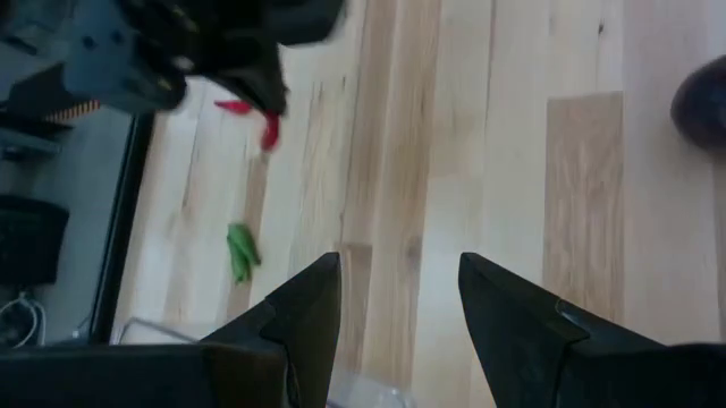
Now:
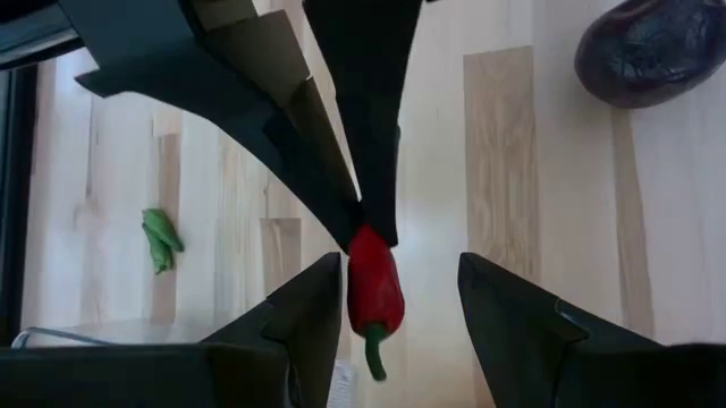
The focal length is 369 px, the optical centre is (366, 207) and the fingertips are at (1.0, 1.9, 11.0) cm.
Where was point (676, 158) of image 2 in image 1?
out of view
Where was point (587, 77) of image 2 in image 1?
[684, 124]
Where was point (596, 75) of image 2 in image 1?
[694, 121]
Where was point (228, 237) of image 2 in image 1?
[302, 256]
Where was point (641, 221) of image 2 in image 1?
out of view
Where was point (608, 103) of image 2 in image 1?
[707, 151]
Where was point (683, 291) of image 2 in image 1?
out of view
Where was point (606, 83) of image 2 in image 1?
[704, 129]
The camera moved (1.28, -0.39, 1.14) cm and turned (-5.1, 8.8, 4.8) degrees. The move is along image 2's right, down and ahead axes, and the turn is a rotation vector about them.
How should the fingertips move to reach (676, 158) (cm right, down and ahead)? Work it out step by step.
Same point in image 1: out of view, so can't triangulate
Depth ≈ 21.7 cm
Right of the camera ≈ 18.5 cm
Down from the camera ≈ -3.0 cm
Offset = (right, down, depth) - fingertips = (18.5, -3.0, 21.7) - (1.0, 1.9, 11.0) = (17.5, -4.9, 10.7) cm
If I closed now, would that point be between the fingertips? no
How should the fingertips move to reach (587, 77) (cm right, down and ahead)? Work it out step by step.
Same point in image 1: (684, 124)
Lens distortion: small
With the camera's turn undone = (684, 124) rotated by (5.1, -8.8, -4.8) degrees = (594, 78)
Parallax in x = 594 - 587 = 7 px, too small to triangulate
Depth ≈ 20.6 cm
Right of the camera ≈ 12.5 cm
Down from the camera ≈ -7.4 cm
Offset = (right, down, depth) - fingertips = (12.5, -7.4, 20.6) - (1.0, 1.9, 11.0) = (11.5, -9.3, 9.6) cm
If I closed now, would that point be between the fingertips? no
